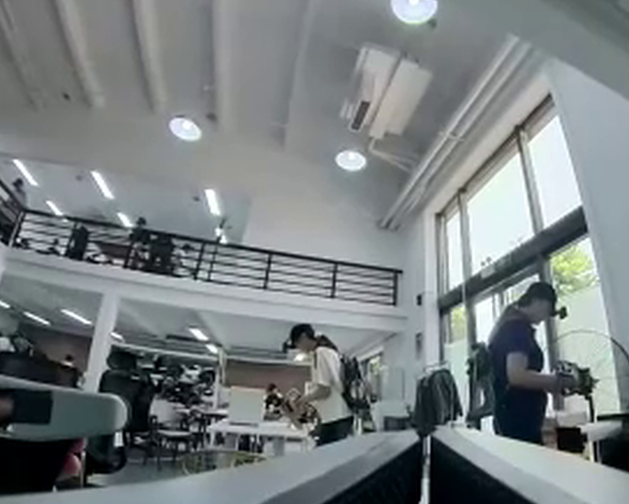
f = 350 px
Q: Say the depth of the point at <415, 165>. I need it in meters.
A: 5.553 m
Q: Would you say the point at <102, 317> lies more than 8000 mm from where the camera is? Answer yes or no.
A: no
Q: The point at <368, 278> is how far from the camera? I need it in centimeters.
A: 636.8 cm
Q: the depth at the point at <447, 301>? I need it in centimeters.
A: 489.2 cm
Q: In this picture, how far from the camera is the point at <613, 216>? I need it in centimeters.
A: 197.3 cm
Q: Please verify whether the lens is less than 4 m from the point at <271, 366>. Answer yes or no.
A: no
